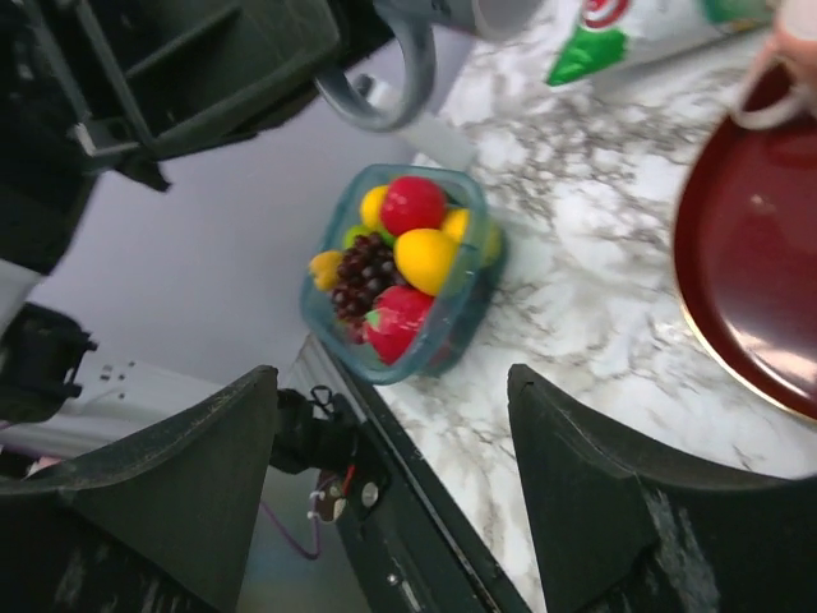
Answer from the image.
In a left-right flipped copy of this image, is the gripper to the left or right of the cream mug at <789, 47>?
right
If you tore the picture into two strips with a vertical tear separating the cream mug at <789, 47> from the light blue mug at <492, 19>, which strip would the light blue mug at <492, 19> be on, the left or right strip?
left
